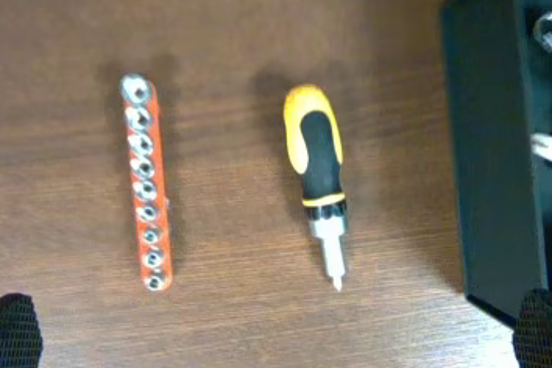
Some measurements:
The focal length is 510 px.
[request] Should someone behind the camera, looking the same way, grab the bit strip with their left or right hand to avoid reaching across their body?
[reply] left
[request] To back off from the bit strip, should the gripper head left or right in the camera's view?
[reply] right
